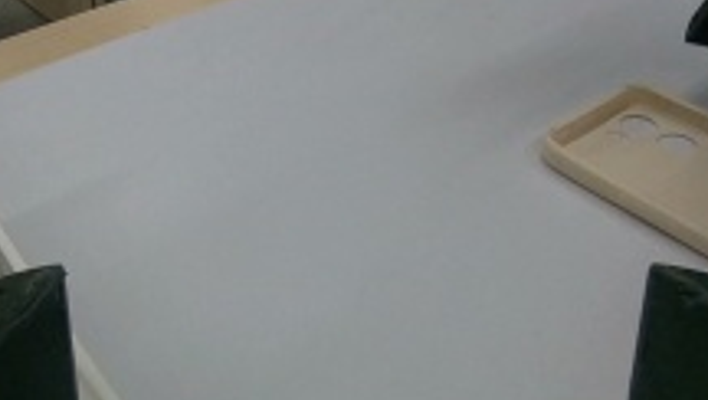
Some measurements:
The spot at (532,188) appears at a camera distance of 33.8 centimeters.
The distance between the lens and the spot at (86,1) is 172.5 centimeters.
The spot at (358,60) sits 42.9 centimeters from the camera.
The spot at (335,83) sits 40.7 centimeters from the camera.
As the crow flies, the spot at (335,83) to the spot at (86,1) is 152.5 centimeters.
